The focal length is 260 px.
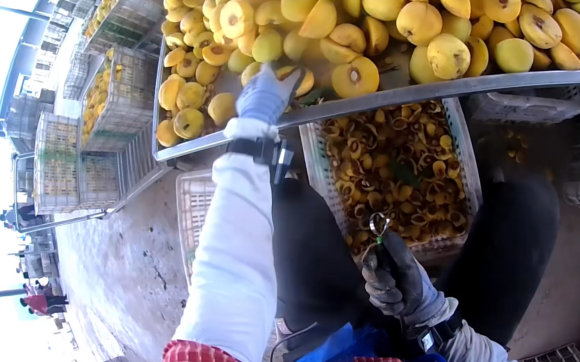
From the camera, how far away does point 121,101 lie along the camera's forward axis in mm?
874

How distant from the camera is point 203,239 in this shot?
29.8 cm

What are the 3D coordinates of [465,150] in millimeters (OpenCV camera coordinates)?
(341, -58, 413)

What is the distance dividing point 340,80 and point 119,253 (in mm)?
2101

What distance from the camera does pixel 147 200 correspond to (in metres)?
1.356

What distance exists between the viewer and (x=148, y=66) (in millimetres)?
1002

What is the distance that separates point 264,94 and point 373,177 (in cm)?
38.0

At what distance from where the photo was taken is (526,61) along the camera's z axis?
0.690ft

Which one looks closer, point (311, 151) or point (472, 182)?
point (472, 182)

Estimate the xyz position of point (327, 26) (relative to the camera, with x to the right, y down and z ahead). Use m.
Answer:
(0.054, -0.239, 0.341)

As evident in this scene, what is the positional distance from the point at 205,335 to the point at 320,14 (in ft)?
1.403

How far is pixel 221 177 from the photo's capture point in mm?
314

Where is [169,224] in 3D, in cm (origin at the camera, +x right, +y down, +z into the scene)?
(-66.6, 24.4, 128.9)

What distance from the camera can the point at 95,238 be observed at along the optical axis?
2002 millimetres

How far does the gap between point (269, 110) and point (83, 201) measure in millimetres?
1308

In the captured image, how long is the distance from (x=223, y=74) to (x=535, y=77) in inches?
23.78

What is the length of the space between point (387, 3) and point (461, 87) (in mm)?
157

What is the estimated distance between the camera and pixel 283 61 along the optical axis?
0.452 m

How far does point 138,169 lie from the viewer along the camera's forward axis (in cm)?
115.2
